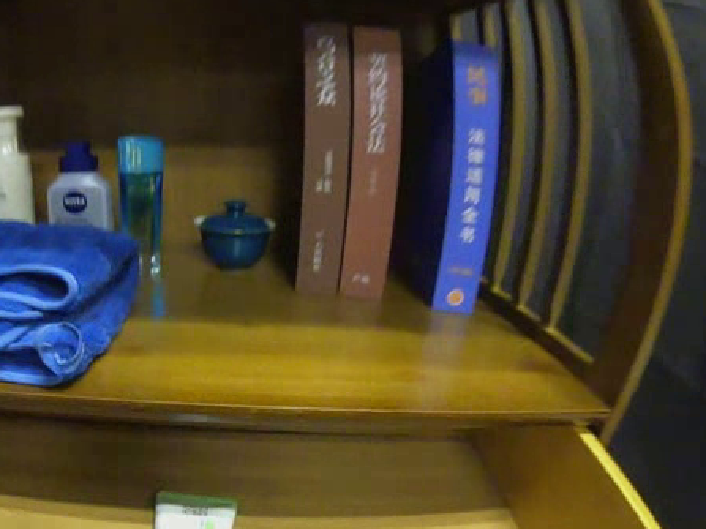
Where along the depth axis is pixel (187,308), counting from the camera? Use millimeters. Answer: 366 millimeters
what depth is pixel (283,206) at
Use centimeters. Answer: 57.8 centimeters
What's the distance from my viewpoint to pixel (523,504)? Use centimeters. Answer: 34.6 centimeters
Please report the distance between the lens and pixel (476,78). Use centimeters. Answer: 41.3 centimeters
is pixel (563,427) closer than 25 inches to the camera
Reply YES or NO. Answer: YES
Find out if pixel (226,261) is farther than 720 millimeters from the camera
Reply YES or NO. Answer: NO
